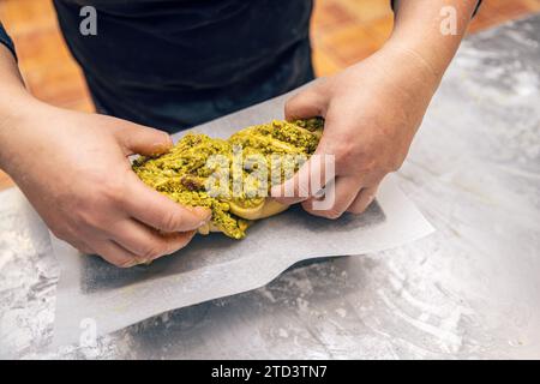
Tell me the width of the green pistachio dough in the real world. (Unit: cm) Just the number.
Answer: 9.0
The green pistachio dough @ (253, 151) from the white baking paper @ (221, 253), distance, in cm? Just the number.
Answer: 9.9
